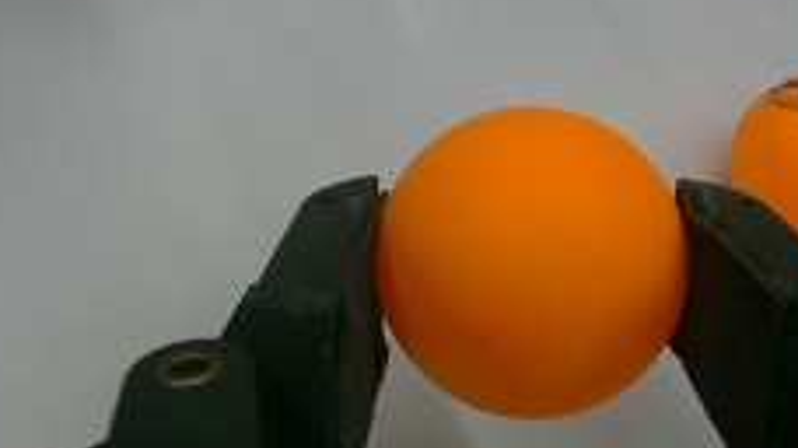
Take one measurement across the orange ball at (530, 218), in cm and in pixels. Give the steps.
Actual size ≈ 3.2 cm
Edge pixels: (530, 110), (530, 414)
Size in the image = 414 - 110 = 304 px
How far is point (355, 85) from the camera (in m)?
0.18
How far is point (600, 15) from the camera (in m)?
0.21
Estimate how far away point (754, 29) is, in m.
0.22
